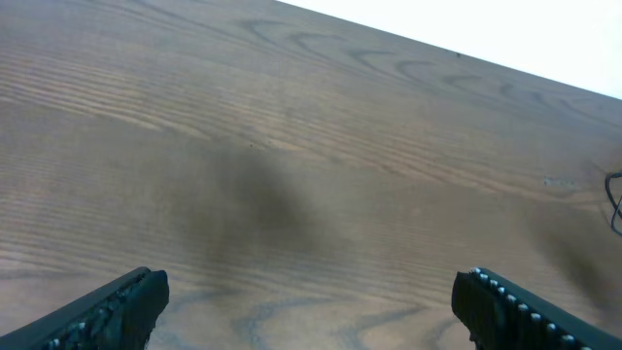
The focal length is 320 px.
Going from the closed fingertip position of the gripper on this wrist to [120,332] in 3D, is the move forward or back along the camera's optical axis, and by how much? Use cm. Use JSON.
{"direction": "back", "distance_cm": 2.3}

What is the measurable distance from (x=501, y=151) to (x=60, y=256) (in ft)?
2.094

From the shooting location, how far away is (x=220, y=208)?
1.208ft

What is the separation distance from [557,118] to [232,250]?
702 mm

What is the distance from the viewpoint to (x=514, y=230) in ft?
1.541

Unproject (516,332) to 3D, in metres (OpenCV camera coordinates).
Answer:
(0.045, 0.035, 0.069)

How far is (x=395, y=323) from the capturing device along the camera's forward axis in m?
0.355

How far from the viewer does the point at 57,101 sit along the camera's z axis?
0.381m

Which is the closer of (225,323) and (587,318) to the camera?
(225,323)

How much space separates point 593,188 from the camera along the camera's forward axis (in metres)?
0.569

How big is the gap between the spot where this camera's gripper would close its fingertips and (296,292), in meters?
0.266

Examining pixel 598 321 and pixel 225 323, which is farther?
pixel 598 321

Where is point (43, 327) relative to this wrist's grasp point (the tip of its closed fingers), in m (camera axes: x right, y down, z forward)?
(-0.051, -0.005, -0.035)

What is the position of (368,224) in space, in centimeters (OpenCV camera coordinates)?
(7.2, 6.3, 41.0)

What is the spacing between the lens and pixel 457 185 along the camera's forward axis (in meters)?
0.486

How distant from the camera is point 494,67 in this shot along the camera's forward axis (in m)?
0.682

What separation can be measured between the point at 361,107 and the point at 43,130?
422mm

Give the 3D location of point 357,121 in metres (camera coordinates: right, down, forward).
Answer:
(0.069, -0.085, 0.497)

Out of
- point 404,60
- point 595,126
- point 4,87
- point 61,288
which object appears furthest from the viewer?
point 595,126

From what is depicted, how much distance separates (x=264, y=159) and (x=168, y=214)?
13.4 cm

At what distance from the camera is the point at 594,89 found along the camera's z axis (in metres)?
0.751

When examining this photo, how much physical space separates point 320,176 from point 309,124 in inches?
3.43

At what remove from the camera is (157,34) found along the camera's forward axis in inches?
18.85

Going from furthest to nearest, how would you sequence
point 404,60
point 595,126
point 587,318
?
point 595,126 → point 404,60 → point 587,318

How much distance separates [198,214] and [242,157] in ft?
0.309

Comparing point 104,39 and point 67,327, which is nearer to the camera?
point 67,327

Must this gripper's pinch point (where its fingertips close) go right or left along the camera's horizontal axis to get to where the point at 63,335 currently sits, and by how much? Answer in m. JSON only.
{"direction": "left", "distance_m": 0.046}
